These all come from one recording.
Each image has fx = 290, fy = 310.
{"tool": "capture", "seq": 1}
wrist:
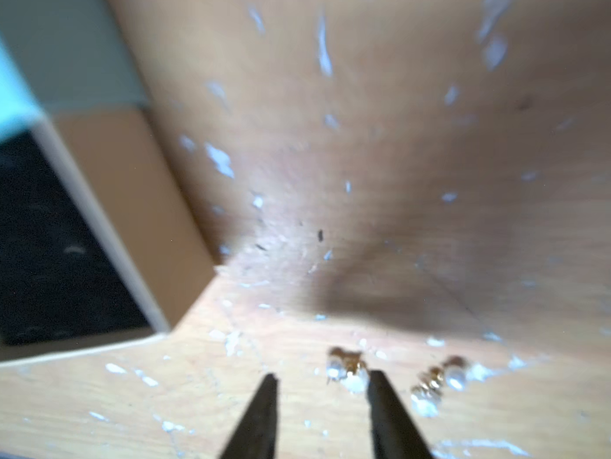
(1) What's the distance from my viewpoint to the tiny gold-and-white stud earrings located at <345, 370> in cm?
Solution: 12.2 cm
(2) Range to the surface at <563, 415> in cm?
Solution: 11.0 cm
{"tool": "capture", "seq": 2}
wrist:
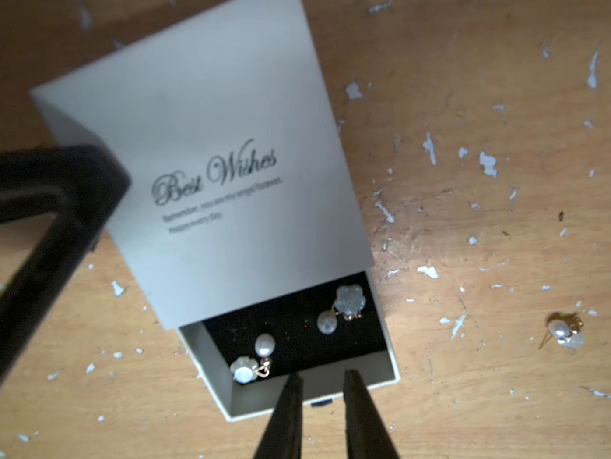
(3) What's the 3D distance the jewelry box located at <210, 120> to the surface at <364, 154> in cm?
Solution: 6.2 cm
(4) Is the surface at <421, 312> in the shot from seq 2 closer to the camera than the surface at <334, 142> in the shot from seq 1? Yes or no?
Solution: no
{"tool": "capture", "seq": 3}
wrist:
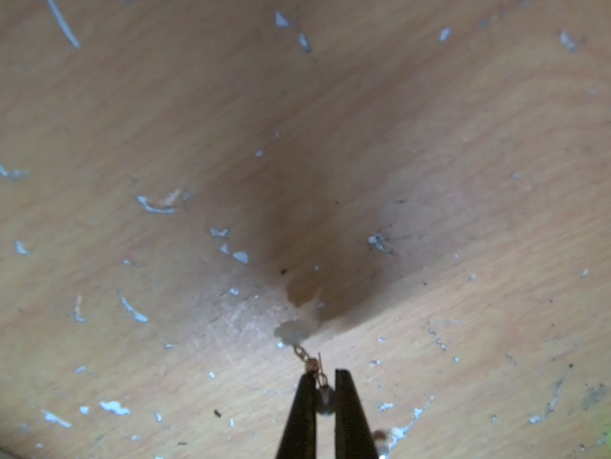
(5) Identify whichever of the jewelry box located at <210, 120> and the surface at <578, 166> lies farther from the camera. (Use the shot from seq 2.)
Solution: the surface at <578, 166>
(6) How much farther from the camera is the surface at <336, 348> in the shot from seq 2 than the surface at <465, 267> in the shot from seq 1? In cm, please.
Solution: 3.0 cm
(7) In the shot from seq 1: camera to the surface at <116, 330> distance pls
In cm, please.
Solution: 9.6 cm
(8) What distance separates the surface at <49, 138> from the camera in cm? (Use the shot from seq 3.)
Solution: 8.5 cm
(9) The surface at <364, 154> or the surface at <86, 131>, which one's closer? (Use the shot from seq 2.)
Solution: the surface at <86, 131>
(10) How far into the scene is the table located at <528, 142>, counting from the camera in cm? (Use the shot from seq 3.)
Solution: 8.8 cm
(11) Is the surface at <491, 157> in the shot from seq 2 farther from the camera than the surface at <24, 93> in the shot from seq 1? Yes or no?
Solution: yes
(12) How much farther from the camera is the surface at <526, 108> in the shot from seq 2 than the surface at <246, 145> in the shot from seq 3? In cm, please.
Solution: 2.2 cm
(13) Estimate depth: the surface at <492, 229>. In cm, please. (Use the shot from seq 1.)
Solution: 8.8 cm
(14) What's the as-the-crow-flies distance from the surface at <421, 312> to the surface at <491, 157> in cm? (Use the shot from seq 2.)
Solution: 7.2 cm
